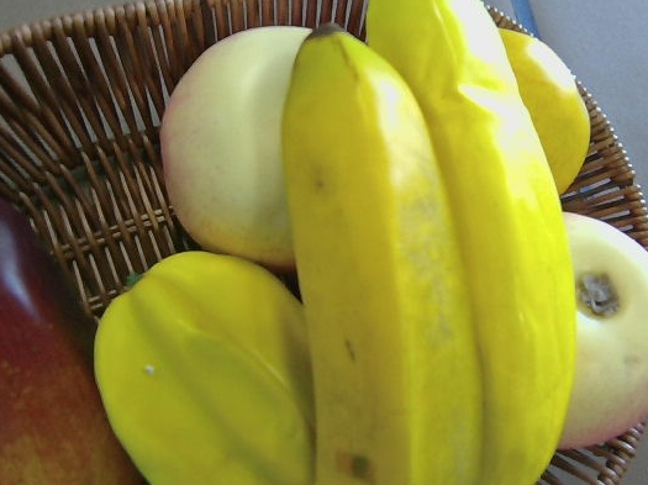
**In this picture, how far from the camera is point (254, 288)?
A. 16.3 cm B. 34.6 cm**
A

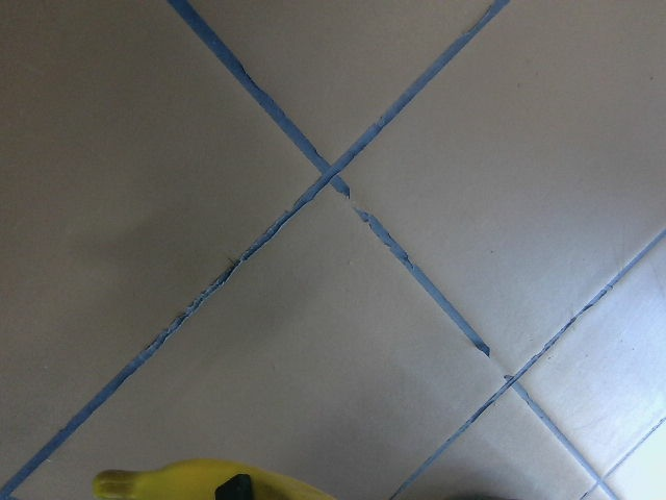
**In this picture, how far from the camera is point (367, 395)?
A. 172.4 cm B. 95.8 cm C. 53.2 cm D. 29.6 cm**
C

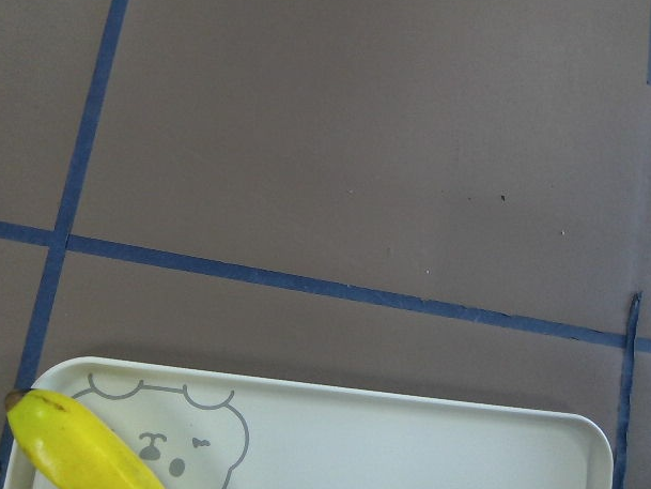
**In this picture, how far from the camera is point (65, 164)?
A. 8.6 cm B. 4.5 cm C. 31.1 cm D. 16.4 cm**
C

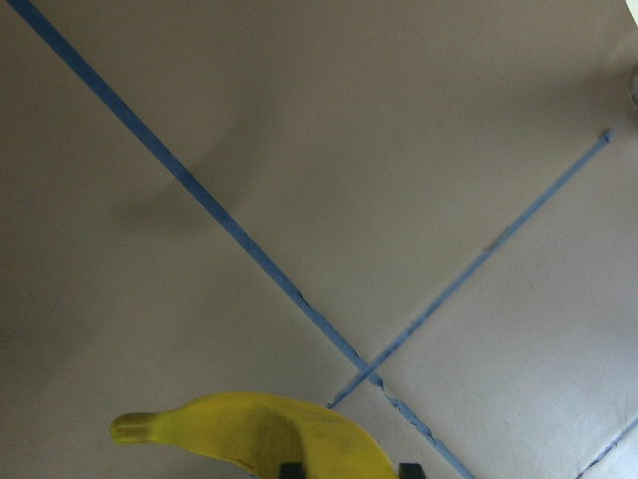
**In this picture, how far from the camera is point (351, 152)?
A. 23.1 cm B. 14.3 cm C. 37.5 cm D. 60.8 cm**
C

